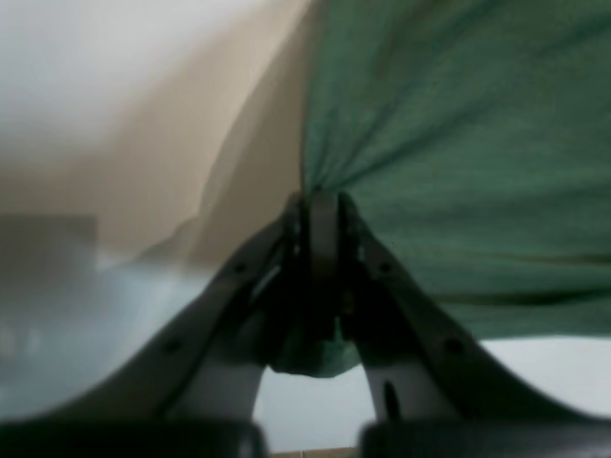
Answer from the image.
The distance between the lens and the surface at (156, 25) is 16.3 centimeters.
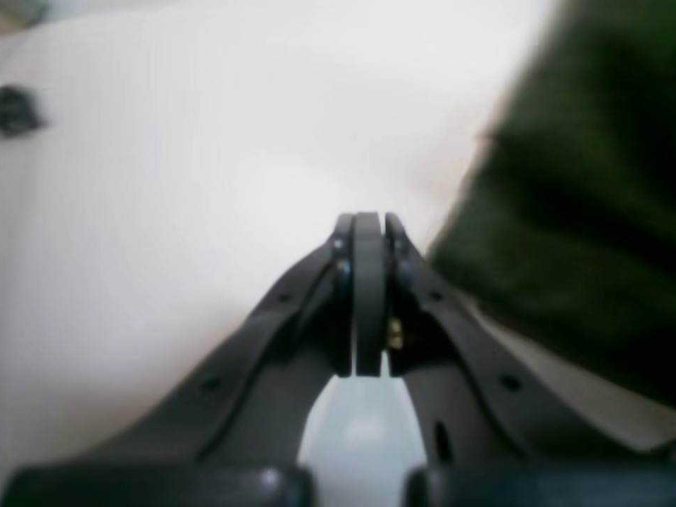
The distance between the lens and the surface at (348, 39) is 22.0 centimeters.
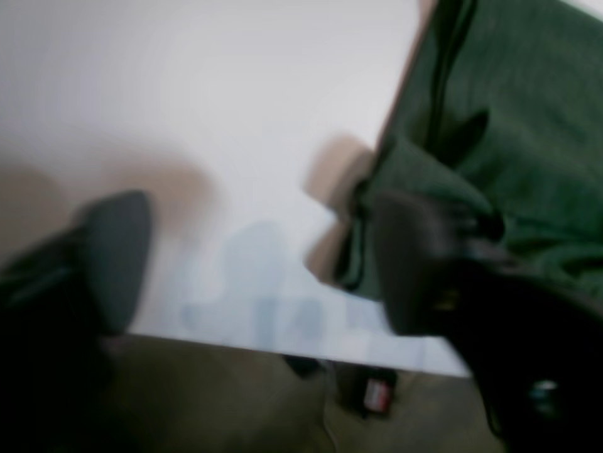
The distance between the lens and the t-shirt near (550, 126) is 19.3 centimeters.
